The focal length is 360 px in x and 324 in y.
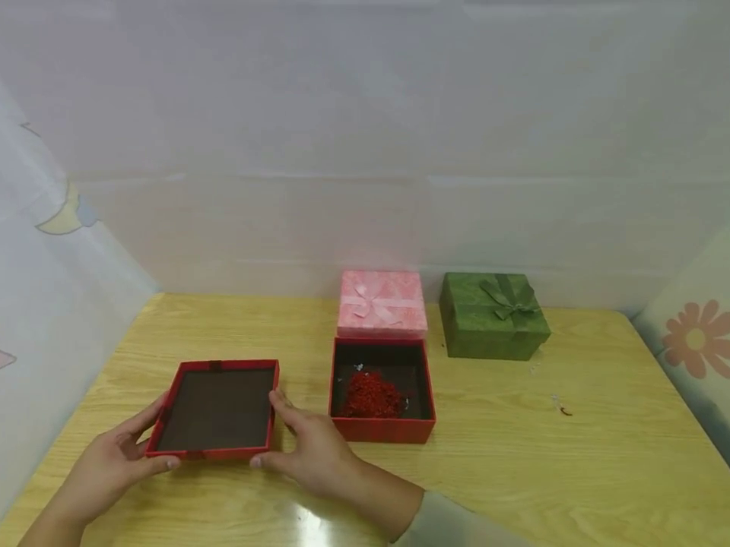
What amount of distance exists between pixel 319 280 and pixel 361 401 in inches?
10.85

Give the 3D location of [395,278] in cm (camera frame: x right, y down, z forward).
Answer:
(5.6, 1.2, 67.8)

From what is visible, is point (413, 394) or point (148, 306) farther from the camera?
point (148, 306)

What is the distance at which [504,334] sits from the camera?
60.2 centimetres

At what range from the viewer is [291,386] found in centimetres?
60.9

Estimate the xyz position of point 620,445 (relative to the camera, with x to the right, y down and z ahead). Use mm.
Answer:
(379, 284, 560)

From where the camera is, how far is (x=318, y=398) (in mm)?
595

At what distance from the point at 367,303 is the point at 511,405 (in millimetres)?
294

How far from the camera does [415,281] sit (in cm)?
67.7

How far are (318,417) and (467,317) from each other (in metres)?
0.30

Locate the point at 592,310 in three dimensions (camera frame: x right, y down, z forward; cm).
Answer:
(45.5, 8.3, 75.1)

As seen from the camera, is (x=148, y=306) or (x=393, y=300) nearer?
(x=393, y=300)

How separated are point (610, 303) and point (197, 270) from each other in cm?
80.9

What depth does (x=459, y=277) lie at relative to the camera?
680 mm

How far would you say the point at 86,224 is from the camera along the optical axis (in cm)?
55.5

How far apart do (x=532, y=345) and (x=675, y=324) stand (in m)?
0.30

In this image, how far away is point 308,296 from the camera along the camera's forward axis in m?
0.75

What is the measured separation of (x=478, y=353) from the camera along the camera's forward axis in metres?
0.64

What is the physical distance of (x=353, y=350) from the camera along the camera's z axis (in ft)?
2.13

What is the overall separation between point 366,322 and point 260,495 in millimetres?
306

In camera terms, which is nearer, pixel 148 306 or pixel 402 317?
pixel 402 317
